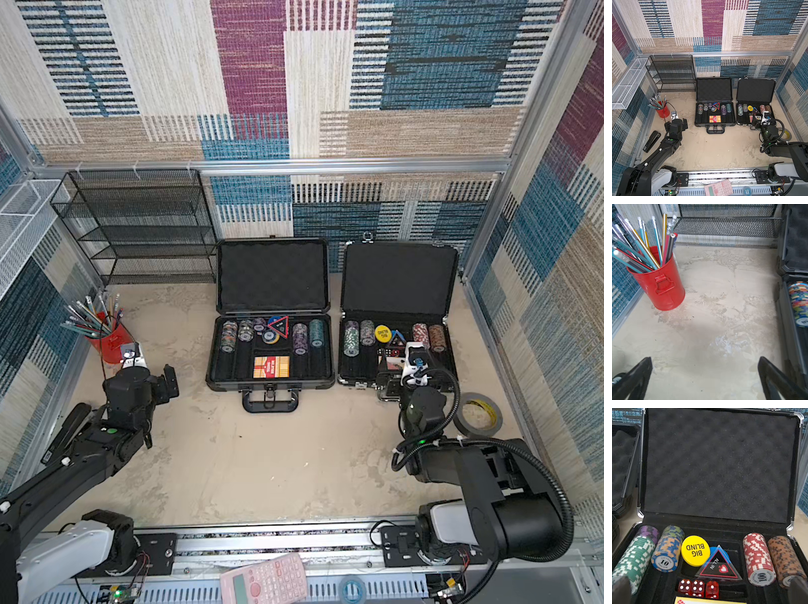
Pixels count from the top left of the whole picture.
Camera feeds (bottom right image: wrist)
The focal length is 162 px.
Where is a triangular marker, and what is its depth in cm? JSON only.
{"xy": [717, 565], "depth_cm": 25.4}
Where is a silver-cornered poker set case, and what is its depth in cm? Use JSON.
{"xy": [720, 466], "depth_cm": 31.9}
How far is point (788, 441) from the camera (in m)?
0.313
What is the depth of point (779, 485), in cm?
31.8
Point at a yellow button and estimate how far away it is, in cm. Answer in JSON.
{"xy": [695, 550], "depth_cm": 26.8}
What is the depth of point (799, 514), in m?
0.431
